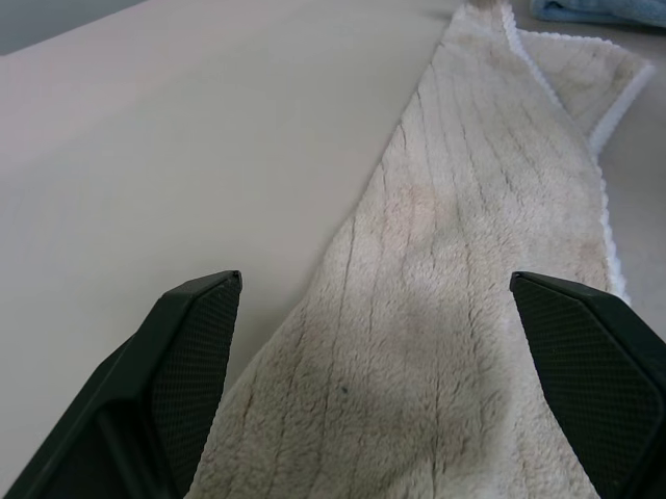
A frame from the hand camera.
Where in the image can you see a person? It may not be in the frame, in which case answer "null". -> null
How much distance separates the camera from the spot at (x=579, y=301) (cm)? -> 7.7
Point to any towel. It may not be in the frame, in which case answer "null". -> (x=468, y=260)
